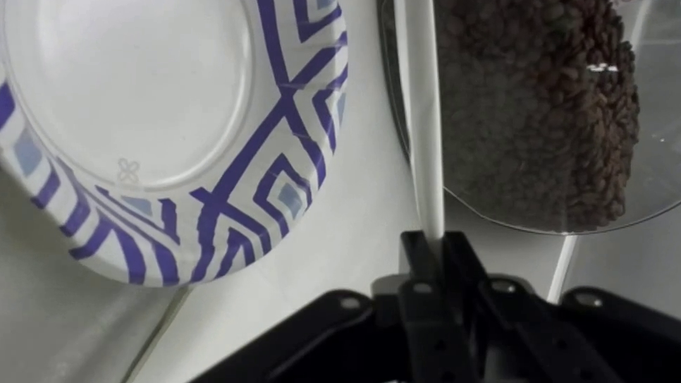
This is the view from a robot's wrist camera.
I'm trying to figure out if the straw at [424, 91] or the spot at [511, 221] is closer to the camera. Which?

The straw at [424, 91]

